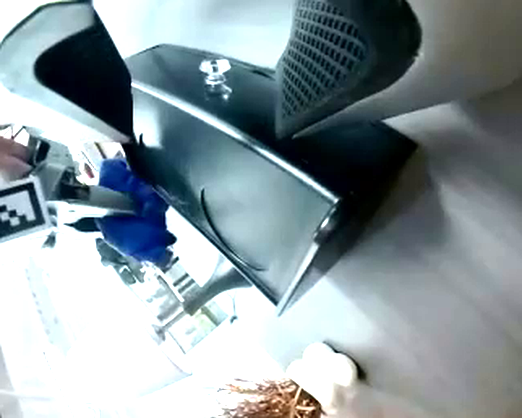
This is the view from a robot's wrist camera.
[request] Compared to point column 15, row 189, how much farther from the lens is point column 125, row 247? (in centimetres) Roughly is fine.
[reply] About 10 cm.
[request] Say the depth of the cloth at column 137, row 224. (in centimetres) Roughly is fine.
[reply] About 29 cm.
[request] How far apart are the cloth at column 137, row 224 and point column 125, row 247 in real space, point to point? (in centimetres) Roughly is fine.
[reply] About 3 cm.
